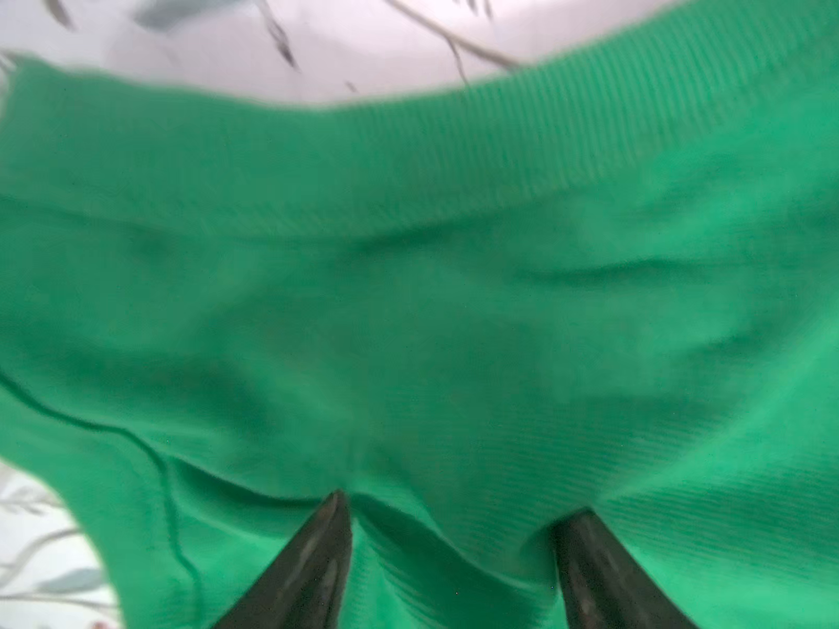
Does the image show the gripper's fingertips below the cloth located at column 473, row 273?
Yes.

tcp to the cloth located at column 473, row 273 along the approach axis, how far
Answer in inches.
Estimated 0.7 in.

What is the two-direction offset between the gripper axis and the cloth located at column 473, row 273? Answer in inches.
Move 0.2 in to the right and 2.3 in up.

